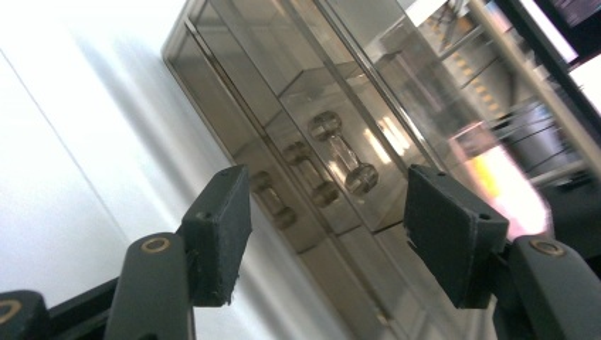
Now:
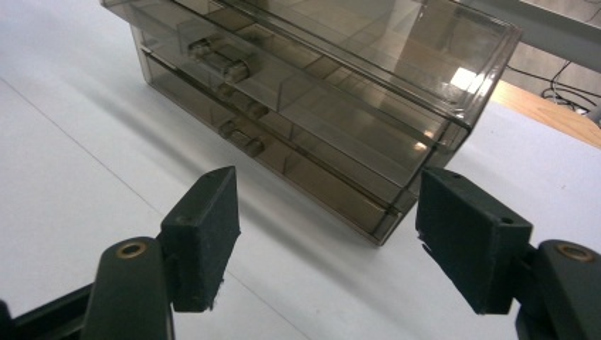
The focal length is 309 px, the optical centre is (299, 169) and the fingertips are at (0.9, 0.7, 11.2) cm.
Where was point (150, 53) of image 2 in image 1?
[195, 34]
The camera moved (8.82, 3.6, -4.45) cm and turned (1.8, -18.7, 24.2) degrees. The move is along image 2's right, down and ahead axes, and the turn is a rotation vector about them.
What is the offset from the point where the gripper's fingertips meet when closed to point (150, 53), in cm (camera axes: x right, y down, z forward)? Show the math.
In image 1: (195, 34)
Lens distortion: small
Without the rotation = (195, 34) rotated by (-1.8, 18.7, -24.2) degrees = (258, 84)
Shift in x = 258 - 150 = 108 px
Pixels from centre = 258 - 299 = -41 px
Depth = (focal length * move right - pixels from centre * move ahead) / shift = (309 * 8.82 - (-41) * (-4.45)) / 108 = (2725.38 - 182.45) / 108 = 2542.93 / 108 = 23.5 cm
Right of the camera: about -11.5 cm
Down from the camera: about -9.0 cm
Offset = (right, down, depth) - fingertips = (-11.5, -9.0, 23.5) - (0.9, 0.7, 11.2) = (-12.4, -9.7, 12.3) cm
Between the fingers? no
